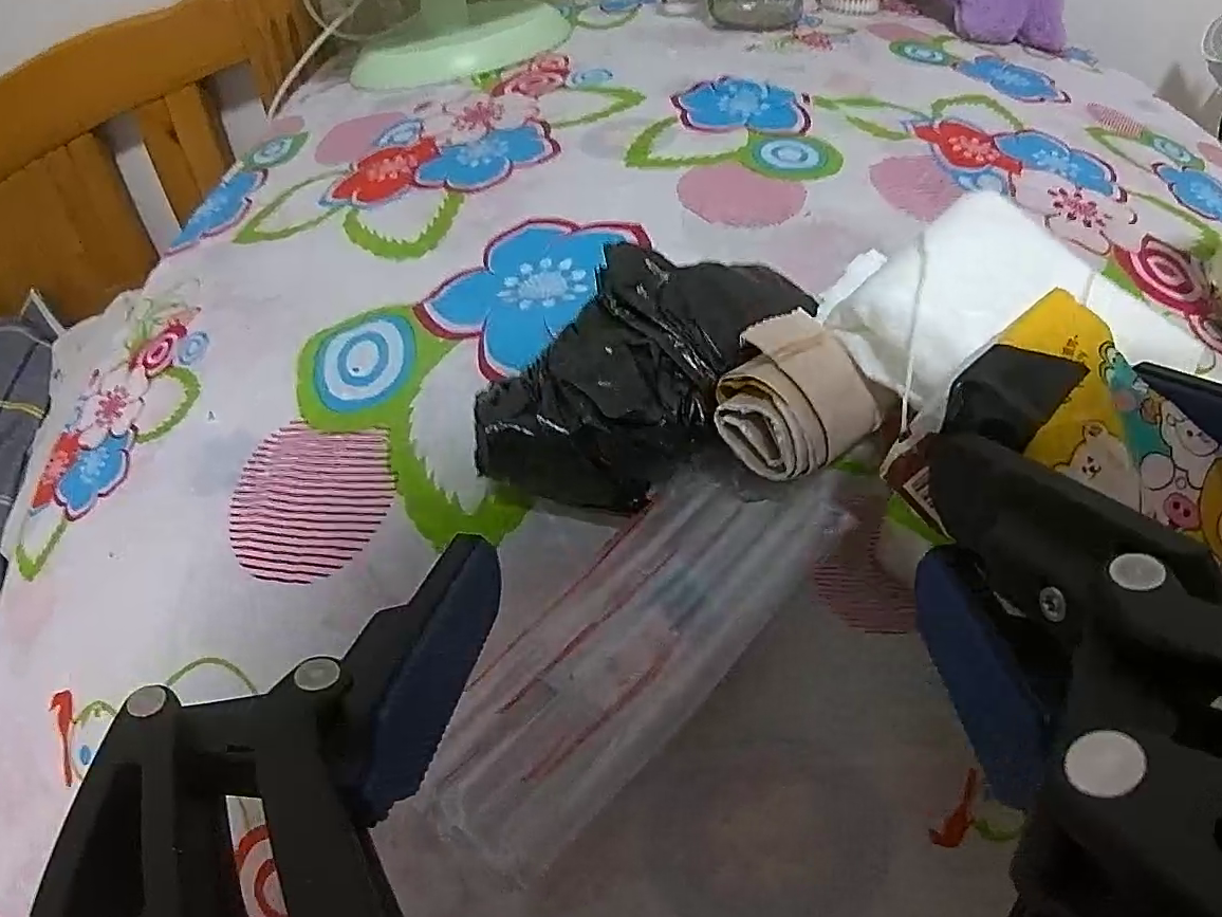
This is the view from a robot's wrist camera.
How far back from the lens is the folded white cloth?
a) 8.3 centimeters b) 14.7 centimeters
b
The beige roll width?
a) 3.3 centimeters b) 6.8 centimeters c) 13.7 centimeters
a
From the camera, how far is the crumpled black bag?
a) 7.5 centimeters b) 13.9 centimeters c) 4.0 centimeters
b
Depth estimate for the beige roll, please.
a) 13.2 centimeters b) 5.3 centimeters c) 8.4 centimeters
a
